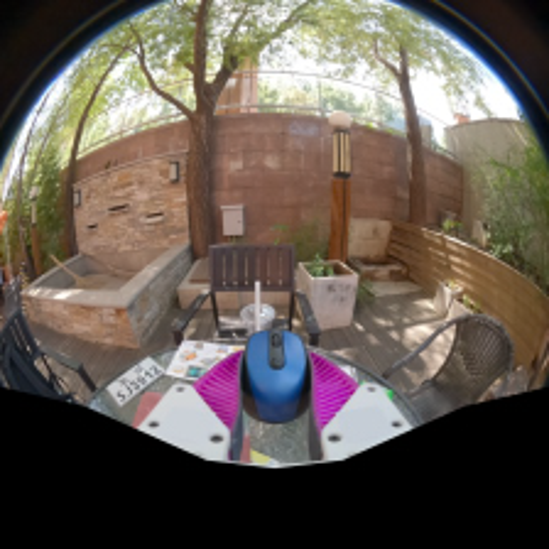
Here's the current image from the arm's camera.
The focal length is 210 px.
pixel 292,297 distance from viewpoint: 1.2m
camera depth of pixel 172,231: 2.9m
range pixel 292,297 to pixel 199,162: 2.4m
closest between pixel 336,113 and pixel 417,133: pixel 336,113
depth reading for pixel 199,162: 2.5m
